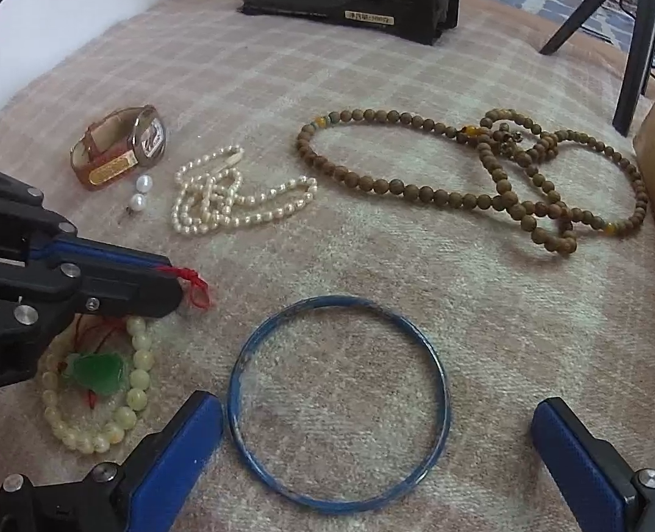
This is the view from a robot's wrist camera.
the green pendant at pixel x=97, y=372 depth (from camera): 119 mm
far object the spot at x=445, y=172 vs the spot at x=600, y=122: The spot at x=600, y=122
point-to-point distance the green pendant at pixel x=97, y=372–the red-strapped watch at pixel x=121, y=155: 111 mm
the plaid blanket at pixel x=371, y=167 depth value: 169 mm
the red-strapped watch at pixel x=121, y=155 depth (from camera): 170 mm
